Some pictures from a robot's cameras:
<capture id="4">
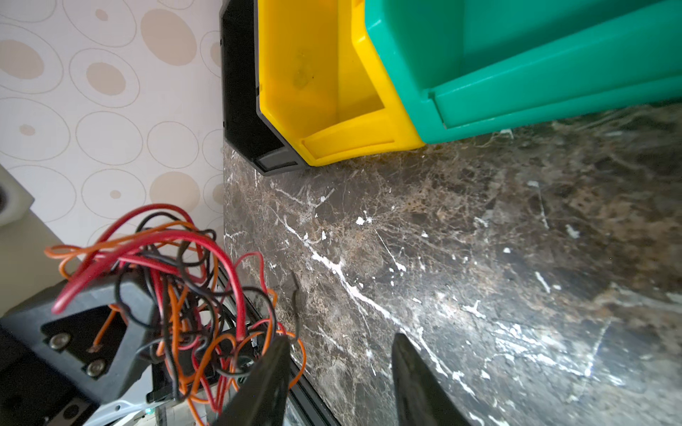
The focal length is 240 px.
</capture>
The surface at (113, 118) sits 50.9 cm from the camera.
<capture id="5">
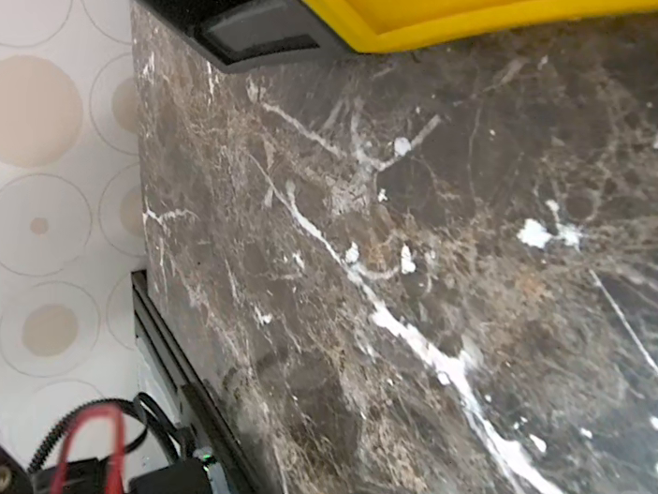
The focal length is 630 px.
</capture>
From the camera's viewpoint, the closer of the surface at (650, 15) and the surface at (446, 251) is the surface at (650, 15).
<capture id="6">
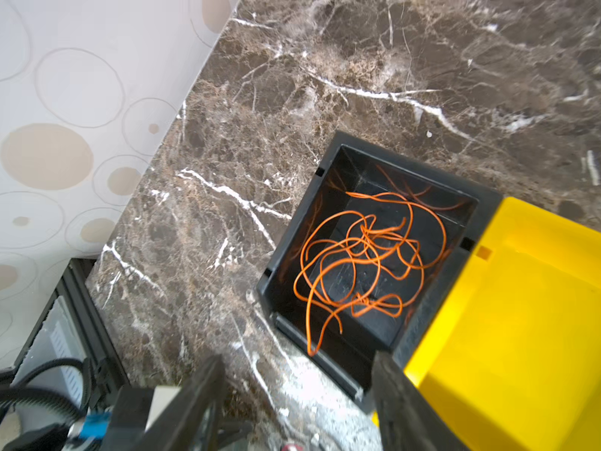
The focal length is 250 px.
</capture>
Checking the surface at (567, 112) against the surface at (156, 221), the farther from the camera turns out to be the surface at (156, 221).
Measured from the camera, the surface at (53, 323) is 47.7 cm away.
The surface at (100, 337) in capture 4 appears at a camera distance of 12.8 cm.
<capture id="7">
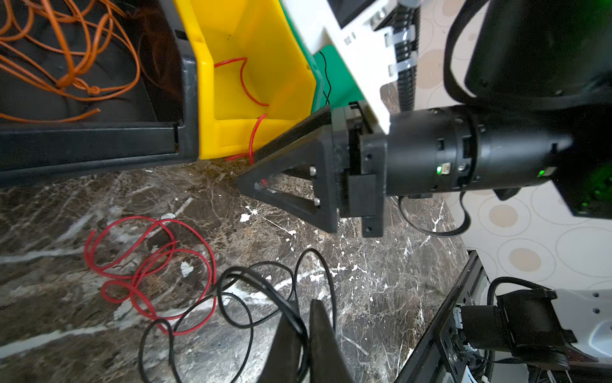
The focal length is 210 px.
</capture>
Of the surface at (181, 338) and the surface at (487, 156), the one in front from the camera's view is the surface at (487, 156).
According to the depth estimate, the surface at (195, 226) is 17.8 cm from the camera.
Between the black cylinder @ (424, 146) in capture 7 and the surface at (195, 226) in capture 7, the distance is 17.9 cm.
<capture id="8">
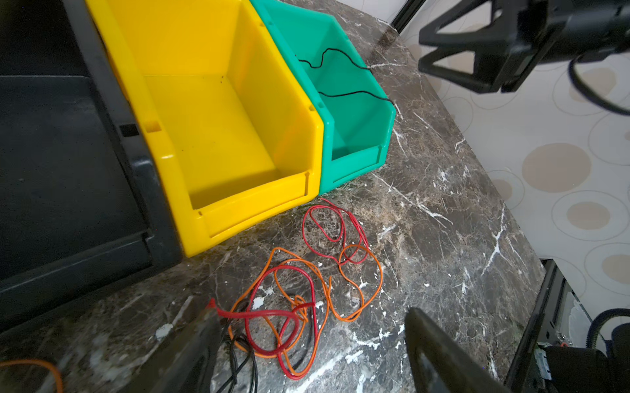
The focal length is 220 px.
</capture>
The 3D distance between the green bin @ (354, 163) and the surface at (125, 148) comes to 19.5 cm.
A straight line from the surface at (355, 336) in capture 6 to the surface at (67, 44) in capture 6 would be 49.9 cm long.
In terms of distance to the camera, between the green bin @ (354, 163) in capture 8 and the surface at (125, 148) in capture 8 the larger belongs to the green bin @ (354, 163) in capture 8.
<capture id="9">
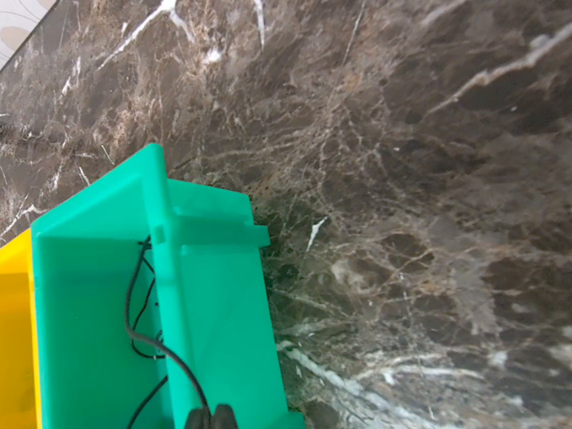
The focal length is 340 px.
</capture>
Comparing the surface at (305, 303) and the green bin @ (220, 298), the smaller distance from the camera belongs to the green bin @ (220, 298).
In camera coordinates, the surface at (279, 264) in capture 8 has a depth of 20.0 cm.
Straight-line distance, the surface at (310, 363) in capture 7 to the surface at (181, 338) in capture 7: 12.6 cm.
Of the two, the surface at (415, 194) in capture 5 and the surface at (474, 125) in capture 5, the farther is the surface at (415, 194) in capture 5.
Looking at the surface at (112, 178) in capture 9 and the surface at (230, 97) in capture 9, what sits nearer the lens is the surface at (112, 178) in capture 9.
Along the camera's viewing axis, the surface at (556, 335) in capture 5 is 17.8 cm out.
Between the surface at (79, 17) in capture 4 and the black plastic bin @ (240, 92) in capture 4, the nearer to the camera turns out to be the black plastic bin @ (240, 92) in capture 4.
